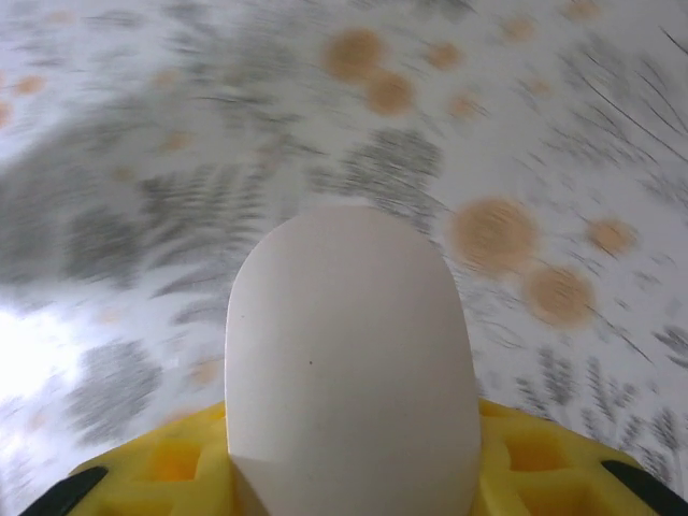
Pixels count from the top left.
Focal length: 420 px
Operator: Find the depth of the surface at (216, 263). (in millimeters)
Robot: Approximately 247 mm.
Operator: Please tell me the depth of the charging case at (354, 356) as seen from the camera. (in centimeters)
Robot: Approximately 6.6 cm.
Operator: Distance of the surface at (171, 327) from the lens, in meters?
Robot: Approximately 0.242 m.
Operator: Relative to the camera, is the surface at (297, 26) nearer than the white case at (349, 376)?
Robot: No.
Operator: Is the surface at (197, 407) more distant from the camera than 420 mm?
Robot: No.
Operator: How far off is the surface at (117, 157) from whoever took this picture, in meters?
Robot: Approximately 0.292 m.
